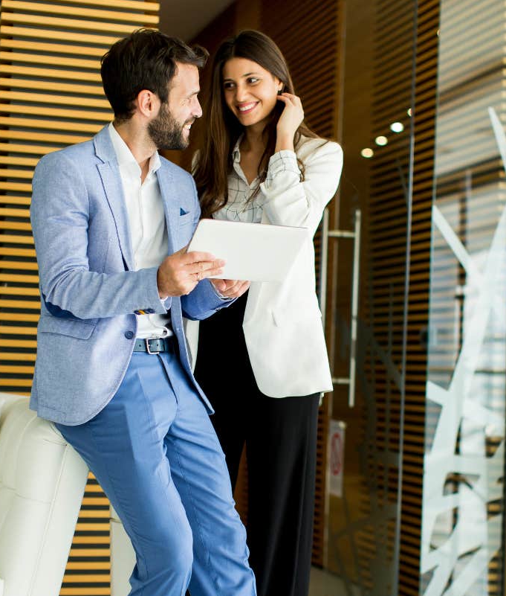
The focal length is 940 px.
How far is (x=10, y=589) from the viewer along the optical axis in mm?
2437

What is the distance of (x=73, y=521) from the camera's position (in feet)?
8.23

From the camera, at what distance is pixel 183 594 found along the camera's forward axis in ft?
7.34

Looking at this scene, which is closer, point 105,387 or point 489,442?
point 105,387

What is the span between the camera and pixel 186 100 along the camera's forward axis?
8.05ft

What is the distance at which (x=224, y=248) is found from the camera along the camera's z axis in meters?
2.04

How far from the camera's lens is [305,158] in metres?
2.80

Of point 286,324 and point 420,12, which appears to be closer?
point 286,324

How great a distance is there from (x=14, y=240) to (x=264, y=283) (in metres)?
1.29

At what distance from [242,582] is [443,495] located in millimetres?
1924

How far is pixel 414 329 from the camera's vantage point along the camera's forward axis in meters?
4.48

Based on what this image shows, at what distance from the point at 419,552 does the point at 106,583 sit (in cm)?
139

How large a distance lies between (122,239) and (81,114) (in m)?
1.49

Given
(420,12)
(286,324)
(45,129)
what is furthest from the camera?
(420,12)

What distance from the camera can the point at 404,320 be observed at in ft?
13.4

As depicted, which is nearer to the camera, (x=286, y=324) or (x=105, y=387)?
(x=105, y=387)

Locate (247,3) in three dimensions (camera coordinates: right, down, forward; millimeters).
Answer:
(-36, -1765, 5624)

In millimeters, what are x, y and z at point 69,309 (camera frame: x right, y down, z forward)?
(-422, 26, 2170)

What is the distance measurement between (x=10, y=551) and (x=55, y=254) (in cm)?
82

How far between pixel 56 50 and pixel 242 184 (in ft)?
4.01

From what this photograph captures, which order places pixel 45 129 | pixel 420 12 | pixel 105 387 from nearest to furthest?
pixel 105 387 → pixel 45 129 → pixel 420 12

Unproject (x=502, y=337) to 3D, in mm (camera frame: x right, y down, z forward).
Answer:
(1091, 172, 4138)

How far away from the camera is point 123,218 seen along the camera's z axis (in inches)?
91.3
